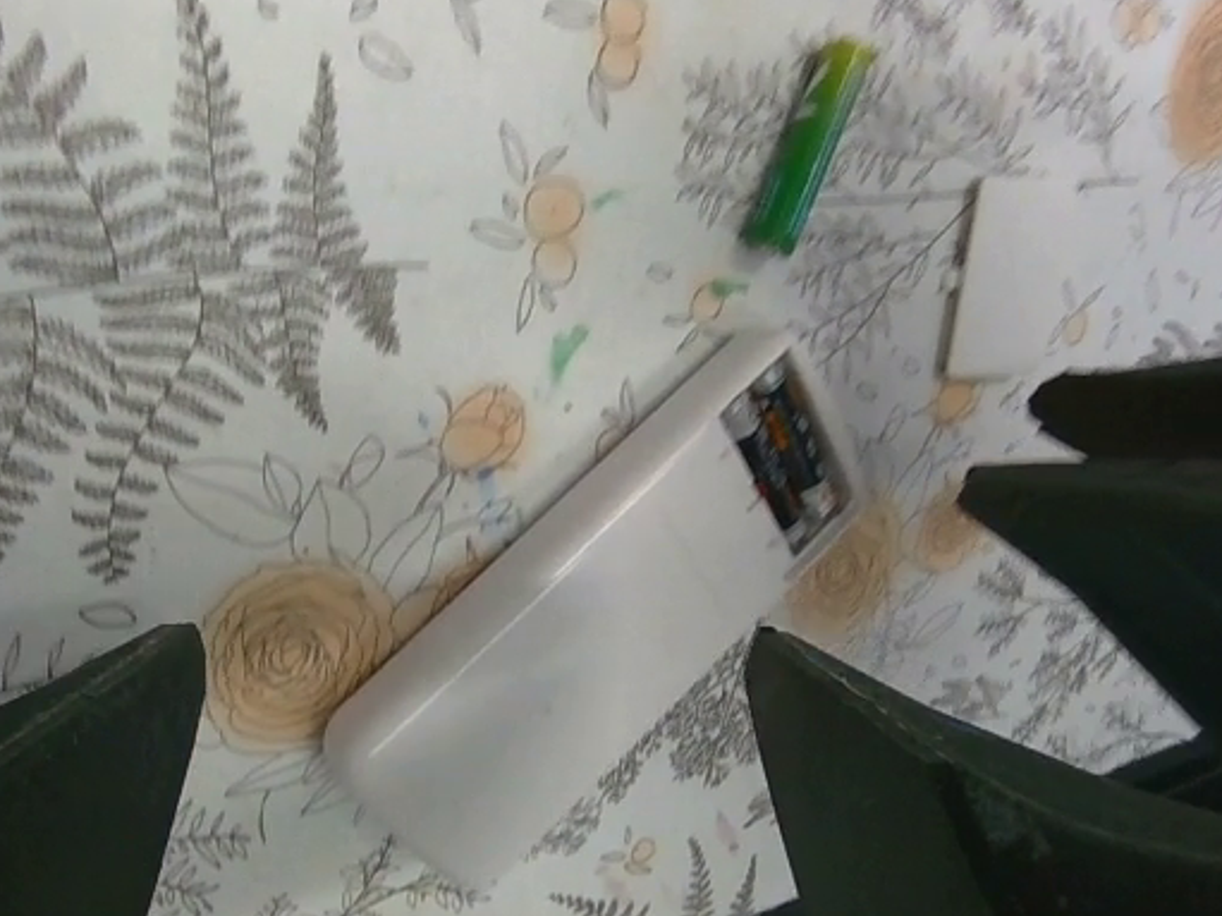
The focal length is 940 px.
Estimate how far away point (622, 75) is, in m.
0.17
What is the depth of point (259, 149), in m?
0.15
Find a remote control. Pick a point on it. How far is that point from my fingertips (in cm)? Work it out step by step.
Where the fingertips would meet: pixel (474, 650), depth: about 14.9 cm
Remote control: pixel (565, 661), depth: about 18.9 cm
Ahead = object depth - fingertip depth = 18.9 - 14.9 = 4.0 cm
Right of the fingertips: about 1.8 cm
Down from the fingertips: about 0.7 cm
Total distance = sqrt(ahead^2 + right^2 + down^2) = sqrt(4.0^2 + 1.8^2 + 0.7^2) = 4.4 cm
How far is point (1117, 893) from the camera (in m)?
0.06
